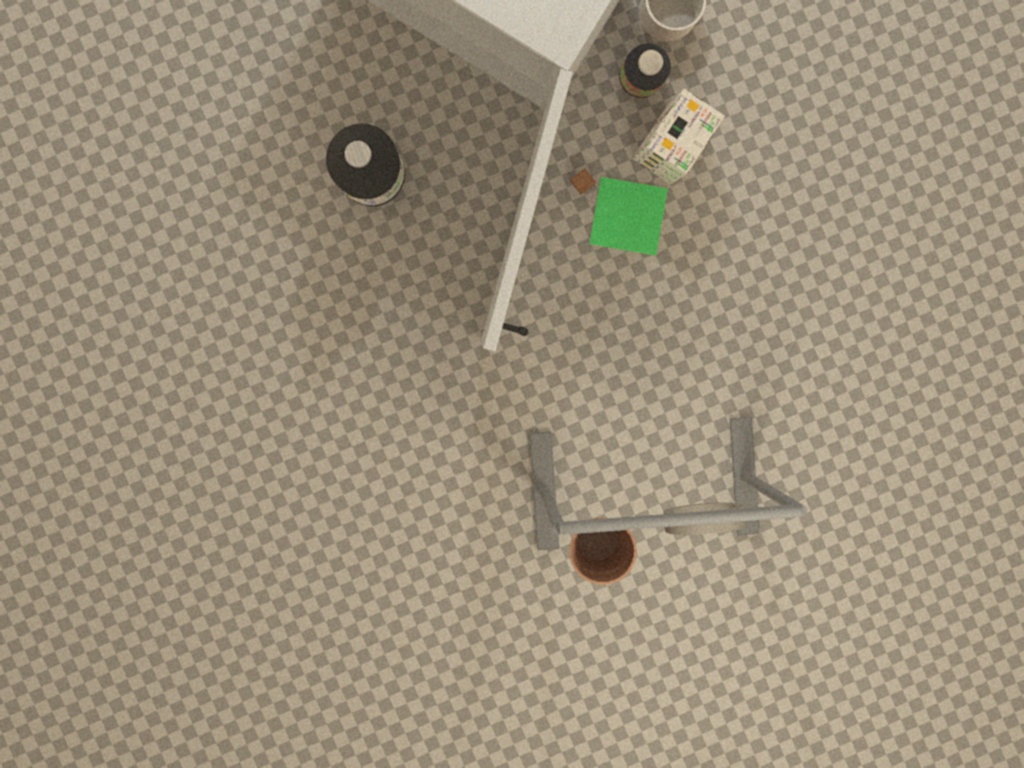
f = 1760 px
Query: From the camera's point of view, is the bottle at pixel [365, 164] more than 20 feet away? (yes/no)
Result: no
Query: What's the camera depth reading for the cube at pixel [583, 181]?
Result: 7.7 feet
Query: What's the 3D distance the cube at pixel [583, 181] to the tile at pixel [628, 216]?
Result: 0.3 feet
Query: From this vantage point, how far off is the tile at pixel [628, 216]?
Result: 7.8 feet
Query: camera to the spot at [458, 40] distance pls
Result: 7.7 feet
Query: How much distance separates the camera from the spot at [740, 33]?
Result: 7.8 feet
